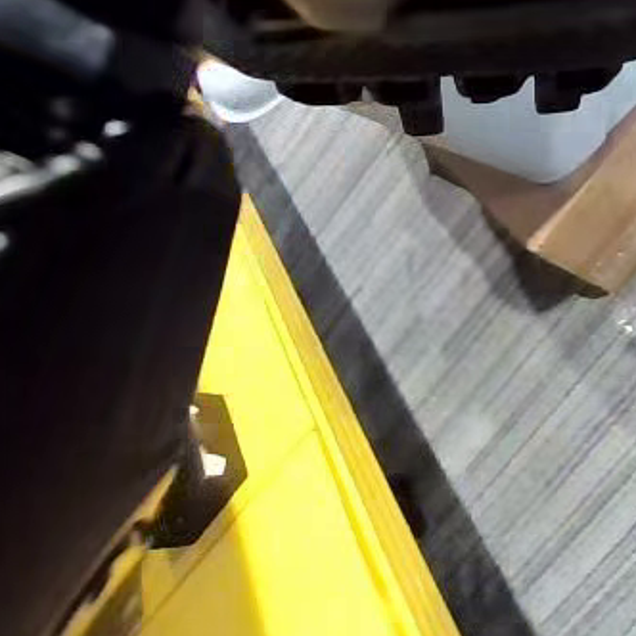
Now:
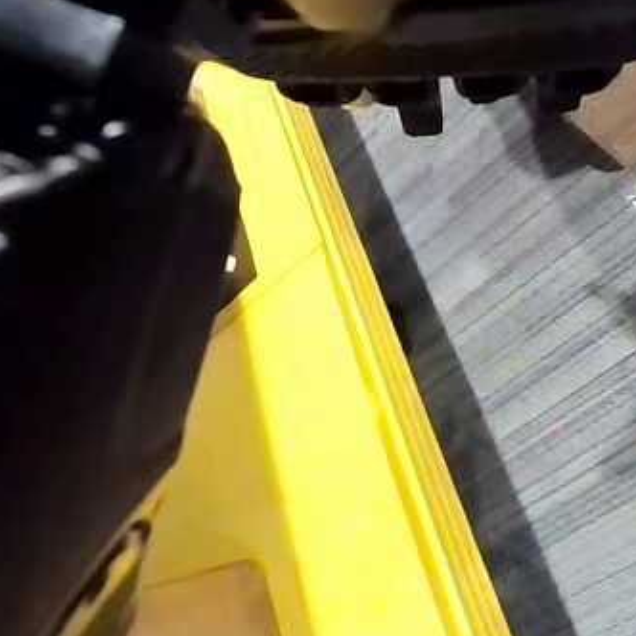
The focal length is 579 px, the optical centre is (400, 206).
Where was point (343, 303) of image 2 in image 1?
[342, 488]
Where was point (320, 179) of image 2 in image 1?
[307, 354]
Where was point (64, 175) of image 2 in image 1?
on the gripper
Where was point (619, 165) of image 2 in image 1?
[603, 291]
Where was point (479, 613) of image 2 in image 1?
out of view
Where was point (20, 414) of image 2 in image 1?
on the gripper
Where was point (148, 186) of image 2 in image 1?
on the gripper
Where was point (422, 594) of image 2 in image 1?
out of view
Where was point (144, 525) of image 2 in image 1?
on the gripper
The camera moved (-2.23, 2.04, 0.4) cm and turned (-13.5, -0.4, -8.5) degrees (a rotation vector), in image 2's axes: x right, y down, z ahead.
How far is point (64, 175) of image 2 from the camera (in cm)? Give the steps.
In image 1: it moves with the camera, so can't triangulate
Depth by eye ≈ 4.7 cm
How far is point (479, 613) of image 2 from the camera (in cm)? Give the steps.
In image 1: out of view, so can't triangulate
Depth by eye ≈ 45.8 cm
